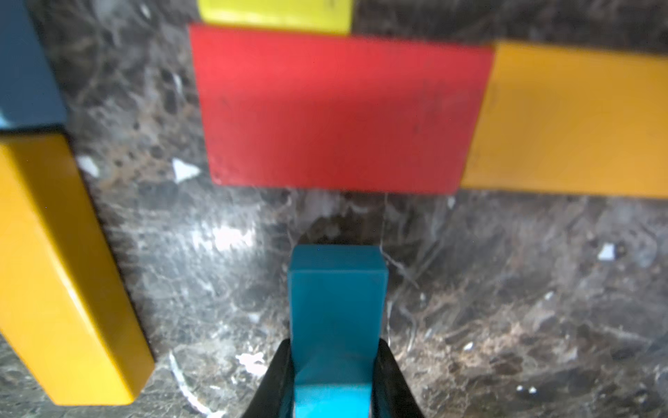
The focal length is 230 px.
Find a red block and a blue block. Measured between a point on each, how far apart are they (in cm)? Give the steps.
Red block: pixel (325, 112), depth ≈ 5.1 cm
Blue block: pixel (337, 276), depth ≈ 7.1 cm
Offset across the image ≈ 3.8 cm
Depth offset = 7.1 - 5.1 = 2.0 cm
Total distance = √(offset across the image² + depth offset²) = √(3.8² + 2.0²) = 4.3 cm
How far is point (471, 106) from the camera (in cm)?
5.2
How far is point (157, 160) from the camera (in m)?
0.07
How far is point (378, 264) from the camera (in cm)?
7.4
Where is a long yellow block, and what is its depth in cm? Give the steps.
Pixel: (325, 16)
Edge pixels: (201, 17), (351, 17)
Span in the image = 351 - 201 = 150 px
True span ≈ 2.9 cm
Distance = focal length · true span / span in the image = 230 · 2.9 / 150 = 4.4 cm
